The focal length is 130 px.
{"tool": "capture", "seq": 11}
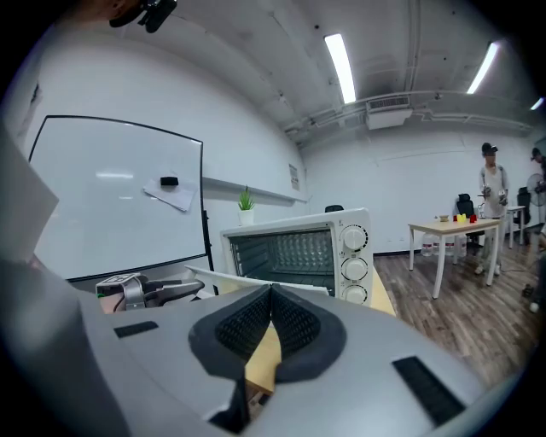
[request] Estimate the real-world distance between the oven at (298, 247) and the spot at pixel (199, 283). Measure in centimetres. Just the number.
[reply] 40.2
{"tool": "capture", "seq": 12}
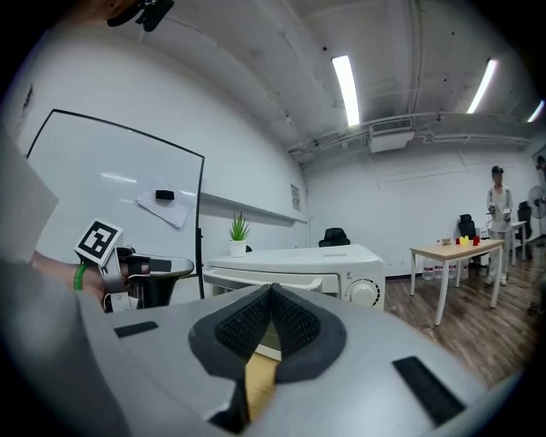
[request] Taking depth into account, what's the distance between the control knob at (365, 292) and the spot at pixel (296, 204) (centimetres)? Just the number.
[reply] 262.8
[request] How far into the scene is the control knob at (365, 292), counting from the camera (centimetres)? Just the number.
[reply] 15.2
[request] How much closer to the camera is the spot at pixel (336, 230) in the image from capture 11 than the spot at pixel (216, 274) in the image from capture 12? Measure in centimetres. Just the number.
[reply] 3.8
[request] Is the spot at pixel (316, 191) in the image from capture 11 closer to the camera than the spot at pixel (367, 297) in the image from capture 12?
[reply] no
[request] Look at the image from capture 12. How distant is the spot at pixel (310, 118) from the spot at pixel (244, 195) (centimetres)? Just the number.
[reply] 205.4
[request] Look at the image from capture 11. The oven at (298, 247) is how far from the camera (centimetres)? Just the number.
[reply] 52.6
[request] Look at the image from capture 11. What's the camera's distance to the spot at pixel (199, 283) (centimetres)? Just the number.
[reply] 20.5
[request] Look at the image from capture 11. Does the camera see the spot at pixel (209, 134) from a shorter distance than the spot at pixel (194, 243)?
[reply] no
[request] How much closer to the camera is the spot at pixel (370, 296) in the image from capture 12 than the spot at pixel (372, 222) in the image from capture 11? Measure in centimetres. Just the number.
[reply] 226.4
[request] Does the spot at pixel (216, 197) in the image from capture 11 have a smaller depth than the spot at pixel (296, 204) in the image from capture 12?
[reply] yes
